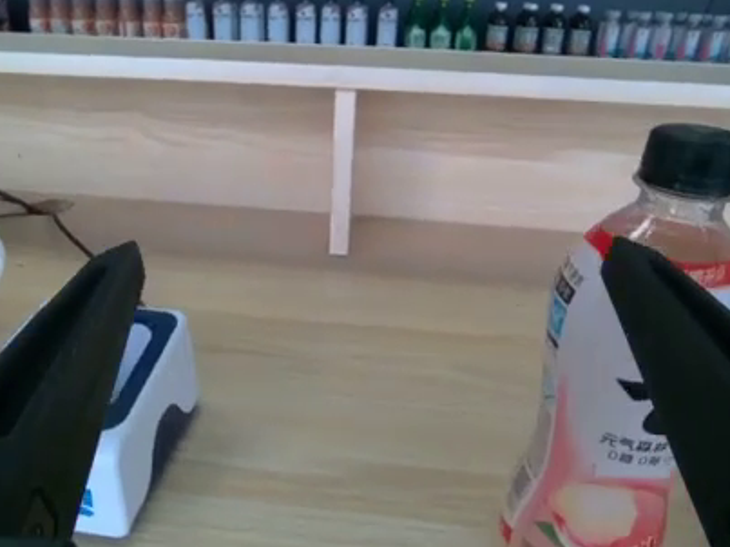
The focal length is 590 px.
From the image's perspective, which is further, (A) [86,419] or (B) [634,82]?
(B) [634,82]

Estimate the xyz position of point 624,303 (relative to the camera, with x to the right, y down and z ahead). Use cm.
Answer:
(4.8, 0.6, 11.4)

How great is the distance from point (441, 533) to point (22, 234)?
0.51 metres

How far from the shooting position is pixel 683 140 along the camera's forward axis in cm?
18.7

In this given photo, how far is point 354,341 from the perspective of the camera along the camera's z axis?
17.71 inches

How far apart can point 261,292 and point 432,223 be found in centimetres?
21.0

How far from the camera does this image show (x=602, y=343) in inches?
8.08

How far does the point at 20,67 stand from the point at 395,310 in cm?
38.3

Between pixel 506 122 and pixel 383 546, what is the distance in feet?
1.36

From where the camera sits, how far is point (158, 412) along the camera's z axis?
0.31m

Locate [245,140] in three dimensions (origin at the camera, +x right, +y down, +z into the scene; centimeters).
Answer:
(-12.5, -13.9, 63.0)

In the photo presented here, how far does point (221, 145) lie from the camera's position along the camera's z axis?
636mm

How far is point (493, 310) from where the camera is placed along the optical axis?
49.5 centimetres

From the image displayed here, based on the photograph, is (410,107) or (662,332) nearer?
(662,332)

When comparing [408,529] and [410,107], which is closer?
[408,529]

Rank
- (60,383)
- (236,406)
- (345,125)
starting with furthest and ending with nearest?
(345,125)
(236,406)
(60,383)

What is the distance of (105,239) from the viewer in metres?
0.58

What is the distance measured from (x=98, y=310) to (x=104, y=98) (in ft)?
1.98

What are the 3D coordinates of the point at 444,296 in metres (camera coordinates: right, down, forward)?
(0.067, 0.019, 0.512)

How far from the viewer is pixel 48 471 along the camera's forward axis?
0.08 metres

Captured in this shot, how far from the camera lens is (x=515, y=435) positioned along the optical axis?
0.37m

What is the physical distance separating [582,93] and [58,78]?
510 mm

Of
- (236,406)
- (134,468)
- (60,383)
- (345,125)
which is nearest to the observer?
(60,383)
